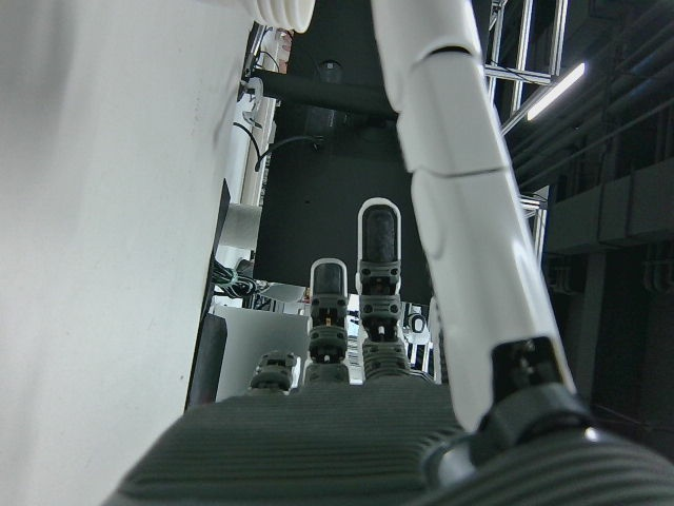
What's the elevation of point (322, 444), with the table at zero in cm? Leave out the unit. 15.9
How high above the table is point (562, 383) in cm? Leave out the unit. 19.3
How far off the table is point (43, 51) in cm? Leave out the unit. 0.0
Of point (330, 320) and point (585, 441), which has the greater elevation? point (585, 441)
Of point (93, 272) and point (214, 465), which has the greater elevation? point (214, 465)
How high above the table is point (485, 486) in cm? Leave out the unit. 18.1
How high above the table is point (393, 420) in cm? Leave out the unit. 17.2
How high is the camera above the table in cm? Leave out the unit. 15.7
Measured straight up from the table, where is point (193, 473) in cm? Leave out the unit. 13.7
